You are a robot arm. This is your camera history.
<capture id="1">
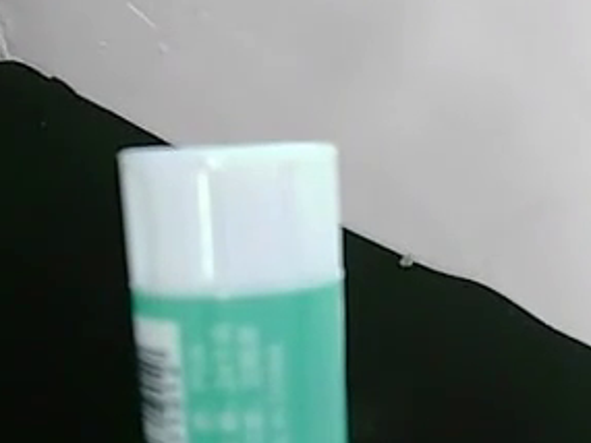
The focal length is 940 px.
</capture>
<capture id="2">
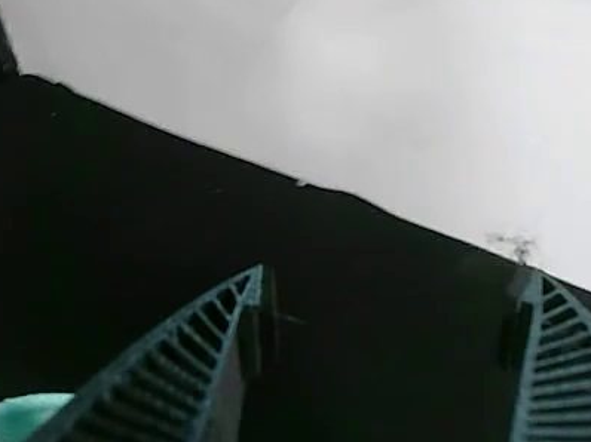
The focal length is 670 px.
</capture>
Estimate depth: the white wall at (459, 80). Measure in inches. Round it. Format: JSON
{"answer_in": 15}
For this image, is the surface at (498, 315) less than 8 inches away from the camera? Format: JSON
{"answer": false}
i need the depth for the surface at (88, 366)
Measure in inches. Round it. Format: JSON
{"answer_in": 18}
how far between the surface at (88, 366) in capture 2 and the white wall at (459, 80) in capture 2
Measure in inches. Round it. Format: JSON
{"answer_in": 12}
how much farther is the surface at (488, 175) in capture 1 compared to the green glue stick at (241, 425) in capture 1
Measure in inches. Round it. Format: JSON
{"answer_in": 13}
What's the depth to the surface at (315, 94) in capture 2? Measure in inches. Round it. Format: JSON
{"answer_in": 18}
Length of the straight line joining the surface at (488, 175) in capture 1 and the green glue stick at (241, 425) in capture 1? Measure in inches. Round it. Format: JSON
{"answer_in": 14}
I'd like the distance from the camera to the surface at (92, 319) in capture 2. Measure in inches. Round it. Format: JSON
{"answer_in": 19}
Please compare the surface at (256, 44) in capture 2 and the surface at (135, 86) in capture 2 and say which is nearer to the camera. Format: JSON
{"answer": "surface at (256, 44) in capture 2"}
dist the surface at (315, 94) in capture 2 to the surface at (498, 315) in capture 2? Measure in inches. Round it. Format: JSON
{"answer_in": 8}
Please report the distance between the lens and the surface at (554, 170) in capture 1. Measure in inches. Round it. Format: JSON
{"answer_in": 16}
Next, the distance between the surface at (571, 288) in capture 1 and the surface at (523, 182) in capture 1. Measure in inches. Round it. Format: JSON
{"answer_in": 2}
